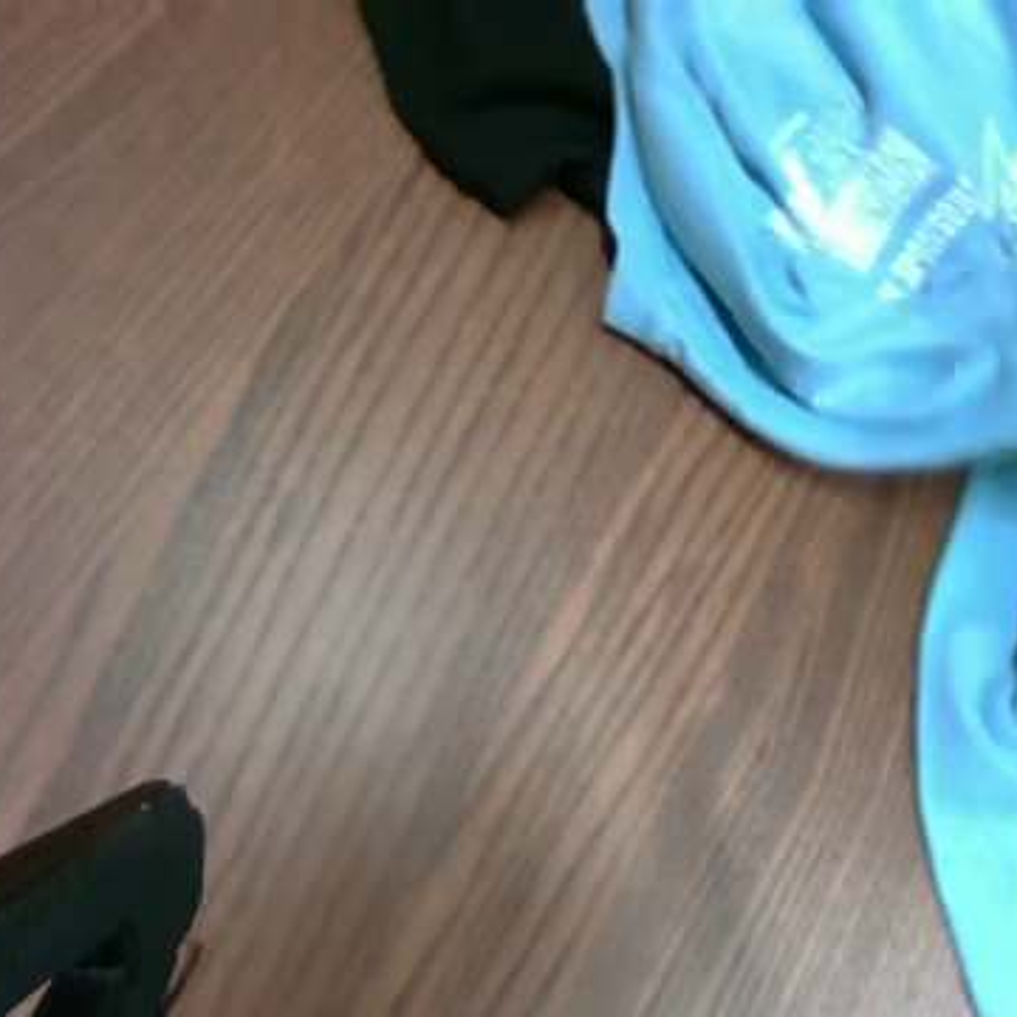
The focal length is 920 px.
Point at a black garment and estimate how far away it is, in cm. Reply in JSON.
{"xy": [490, 60], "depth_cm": 30.2}
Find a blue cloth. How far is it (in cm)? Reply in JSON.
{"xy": [956, 269], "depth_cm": 33.0}
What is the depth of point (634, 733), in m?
0.27
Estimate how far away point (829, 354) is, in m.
0.29
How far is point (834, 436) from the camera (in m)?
0.30
